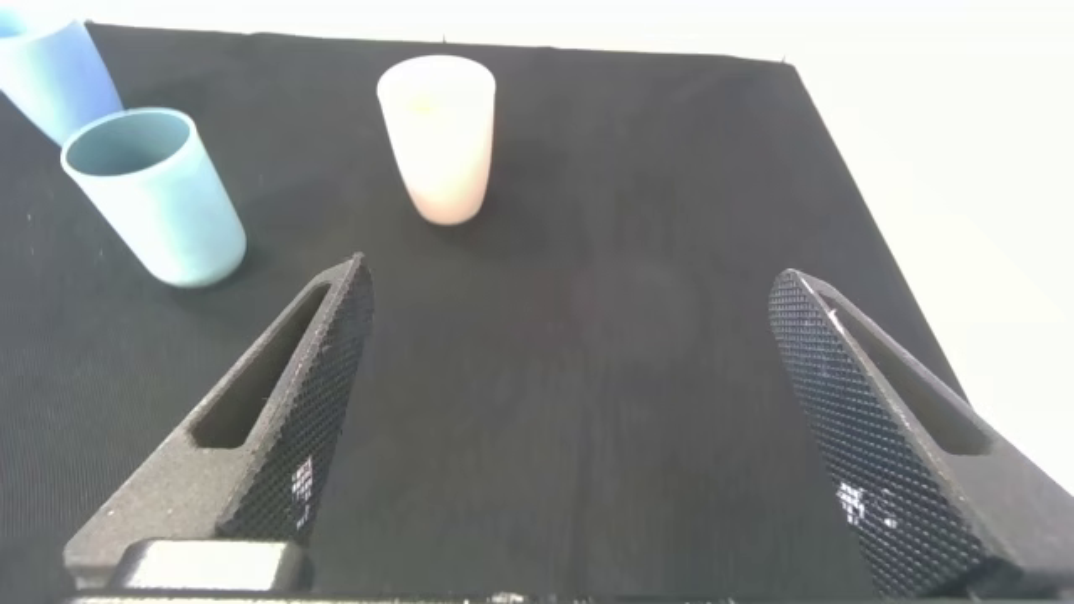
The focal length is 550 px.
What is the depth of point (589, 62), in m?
0.627
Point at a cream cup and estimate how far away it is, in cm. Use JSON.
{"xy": [438, 138], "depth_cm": 35.5}
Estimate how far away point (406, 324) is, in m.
0.373
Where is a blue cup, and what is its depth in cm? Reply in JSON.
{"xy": [49, 71], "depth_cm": 41.1}
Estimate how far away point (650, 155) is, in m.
0.506
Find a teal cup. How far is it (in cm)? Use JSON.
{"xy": [158, 192], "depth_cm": 31.6}
